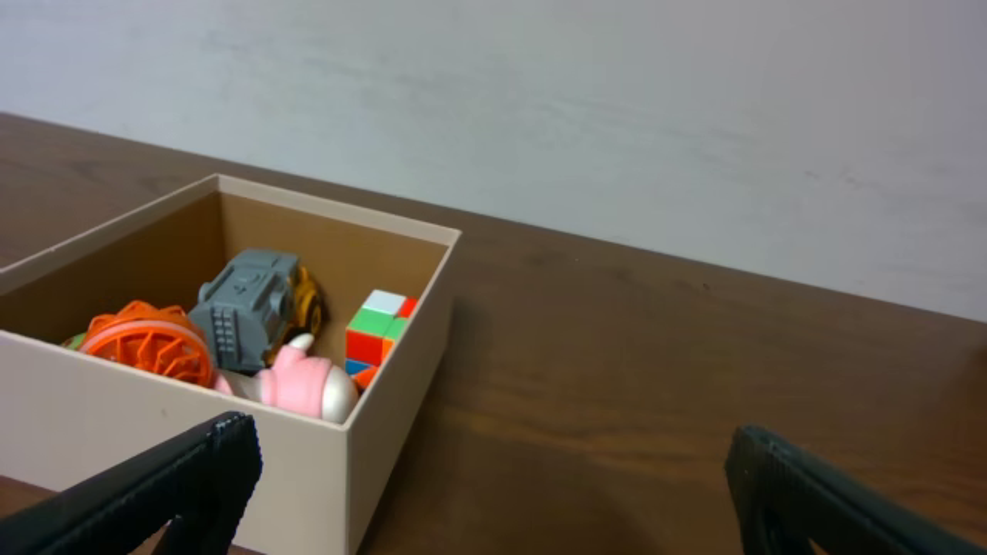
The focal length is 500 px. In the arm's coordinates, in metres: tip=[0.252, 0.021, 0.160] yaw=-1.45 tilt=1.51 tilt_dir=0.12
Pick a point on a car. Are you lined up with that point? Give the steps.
Car: pixel (249, 301)
Going straight down, the gripper lands: below the picture
Offset right in the picture ≈ -0.129 m
Offset up in the picture ≈ 0.173 m
Picture right, in the arm's axes = (cos(yaw), sin(yaw)) = (cos(-1.45), sin(-1.45)) = (0.121, -0.993)
Picture up, in the arm's axes = (-sin(yaw), cos(yaw)) = (0.993, 0.121)
Move = offset right × picture right + offset up × picture up = -0.129 × (0.121, -0.993) + 0.173 × (0.993, 0.121) = (0.156, 0.149) m
Target = tip + move = (0.252, 0.021) + (0.156, 0.149) = (0.408, 0.170) m
Length of the move = √(0.156² + 0.149²) = 0.216 m
Lined up (within 0.02 m)? 0.216 ≥ 0.02, so no
